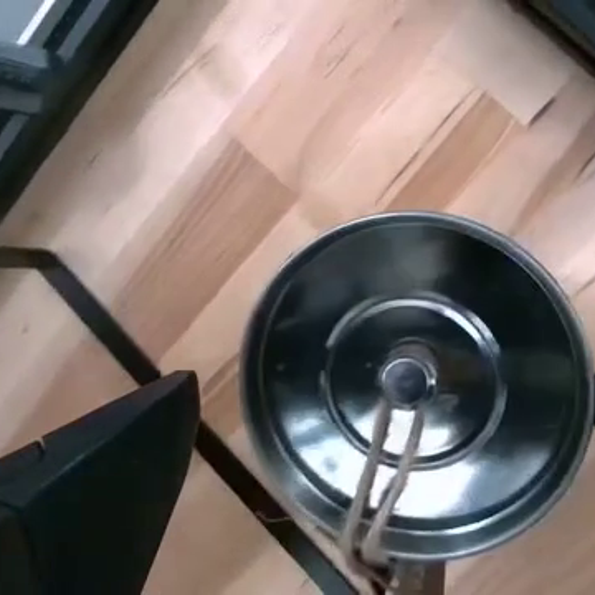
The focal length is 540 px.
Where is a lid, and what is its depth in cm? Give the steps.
Position in the image: (414, 313)
Edge pixels: (417, 214), (417, 559)
Apparent size = 559 - 214 = 345 px
Real size ≈ 7.6 cm
Distance from the camera = focal length × real size / apparent size = 540 × 7.6 / 345 = 11.9 cm
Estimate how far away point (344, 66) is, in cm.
20.8
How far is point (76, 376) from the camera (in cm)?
24.5
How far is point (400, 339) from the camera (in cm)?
11.9
